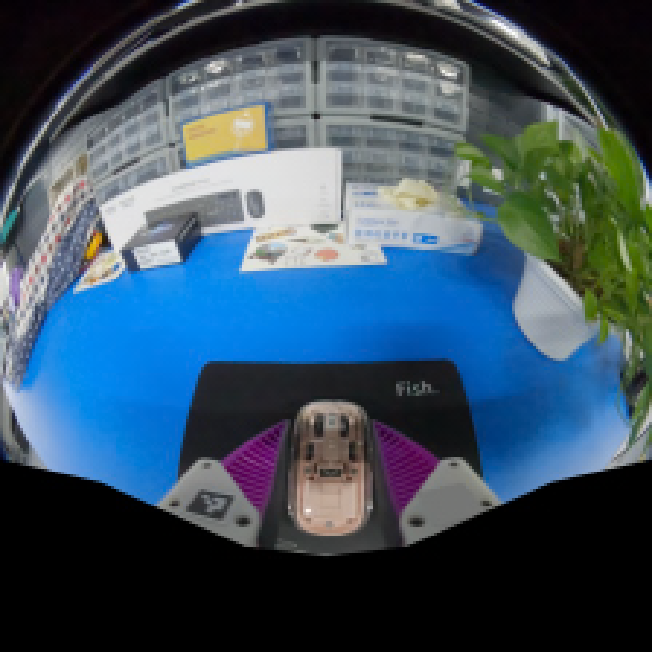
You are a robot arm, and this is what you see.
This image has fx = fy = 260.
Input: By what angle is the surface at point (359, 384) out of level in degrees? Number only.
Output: 2
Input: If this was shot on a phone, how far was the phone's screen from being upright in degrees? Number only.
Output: 49
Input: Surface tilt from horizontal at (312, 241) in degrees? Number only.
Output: 1
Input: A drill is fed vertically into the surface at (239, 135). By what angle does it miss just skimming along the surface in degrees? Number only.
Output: 1
